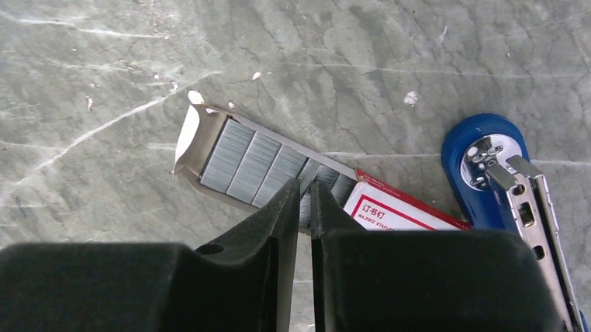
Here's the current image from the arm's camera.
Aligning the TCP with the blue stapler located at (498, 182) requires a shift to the right.
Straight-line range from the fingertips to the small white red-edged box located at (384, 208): 0.04 m.
